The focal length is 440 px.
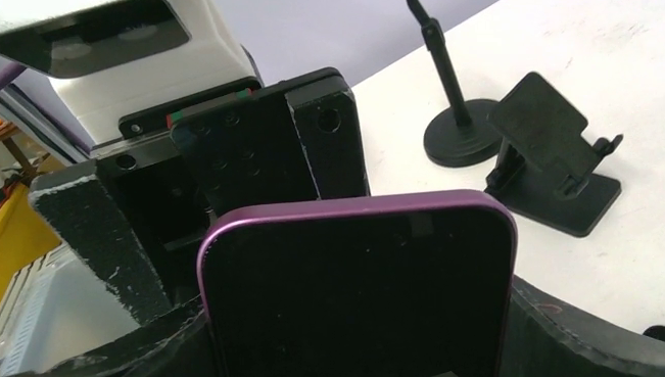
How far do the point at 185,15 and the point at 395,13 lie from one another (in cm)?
70.2

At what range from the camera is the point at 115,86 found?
0.480 ft

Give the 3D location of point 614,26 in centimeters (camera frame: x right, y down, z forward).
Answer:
(37.3, -21.5, 56.0)

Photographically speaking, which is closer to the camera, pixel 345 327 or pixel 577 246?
pixel 345 327

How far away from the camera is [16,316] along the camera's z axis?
76.5cm

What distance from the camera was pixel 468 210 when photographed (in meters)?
0.095

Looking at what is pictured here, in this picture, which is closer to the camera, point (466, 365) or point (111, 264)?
point (466, 365)

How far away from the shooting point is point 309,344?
107 millimetres

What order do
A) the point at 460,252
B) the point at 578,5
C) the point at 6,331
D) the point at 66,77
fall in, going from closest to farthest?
the point at 460,252 → the point at 66,77 → the point at 578,5 → the point at 6,331

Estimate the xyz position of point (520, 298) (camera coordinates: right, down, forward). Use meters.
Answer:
(0.047, 0.027, 0.104)

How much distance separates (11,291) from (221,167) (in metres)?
0.914

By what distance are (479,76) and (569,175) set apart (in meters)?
0.317

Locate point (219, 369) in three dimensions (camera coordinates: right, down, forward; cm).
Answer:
(-2.5, 4.0, 9.8)

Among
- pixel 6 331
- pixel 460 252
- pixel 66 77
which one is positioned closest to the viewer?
pixel 460 252

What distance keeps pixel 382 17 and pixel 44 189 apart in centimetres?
72.3

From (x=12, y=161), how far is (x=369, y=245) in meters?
3.372

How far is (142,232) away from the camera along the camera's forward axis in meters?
0.155

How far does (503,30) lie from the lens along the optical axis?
0.683 m

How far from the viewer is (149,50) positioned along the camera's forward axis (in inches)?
5.46

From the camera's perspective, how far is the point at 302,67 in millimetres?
795

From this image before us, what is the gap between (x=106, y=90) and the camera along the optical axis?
14.7 cm

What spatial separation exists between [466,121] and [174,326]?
0.486 m

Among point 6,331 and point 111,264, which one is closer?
point 111,264
